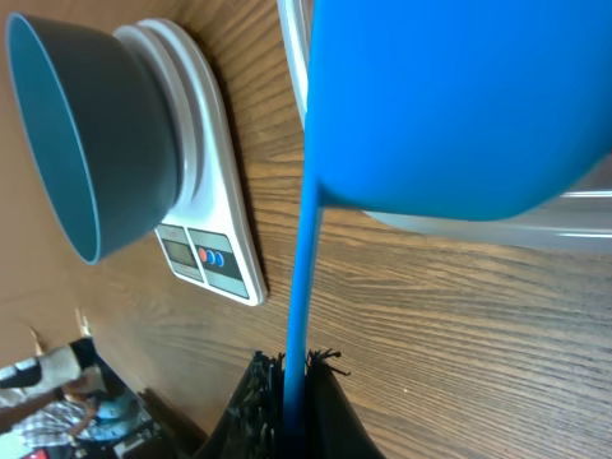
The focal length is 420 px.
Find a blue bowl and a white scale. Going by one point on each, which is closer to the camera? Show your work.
Blue bowl: at (91, 101), depth: about 22.3 cm
White scale: at (204, 231), depth: about 32.8 cm
Compare the depths: 22.3 < 32.8
Answer: blue bowl
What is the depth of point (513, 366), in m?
0.183
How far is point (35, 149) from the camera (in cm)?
34.3
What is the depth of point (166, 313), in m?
0.524
